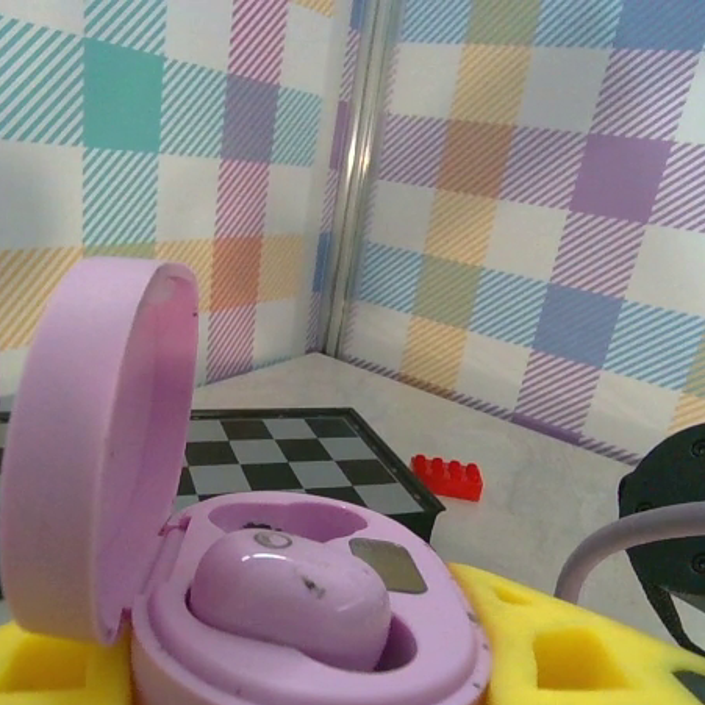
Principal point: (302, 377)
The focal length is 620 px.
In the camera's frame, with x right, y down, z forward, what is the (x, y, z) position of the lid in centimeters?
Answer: (-1.6, 0.3, 4.9)
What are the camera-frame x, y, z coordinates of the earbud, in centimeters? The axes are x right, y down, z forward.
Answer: (-0.3, 2.0, 6.0)
